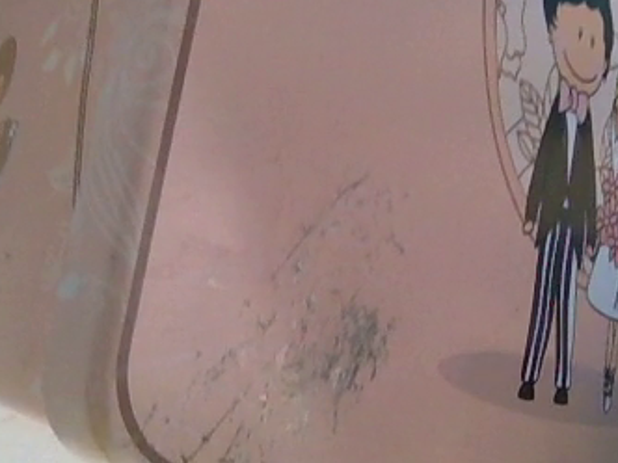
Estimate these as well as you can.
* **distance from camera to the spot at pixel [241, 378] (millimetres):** 94
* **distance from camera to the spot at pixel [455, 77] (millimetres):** 129
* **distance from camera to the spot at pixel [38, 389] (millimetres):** 94
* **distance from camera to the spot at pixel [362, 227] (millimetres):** 111
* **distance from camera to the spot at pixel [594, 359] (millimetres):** 167
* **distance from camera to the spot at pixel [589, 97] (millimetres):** 166
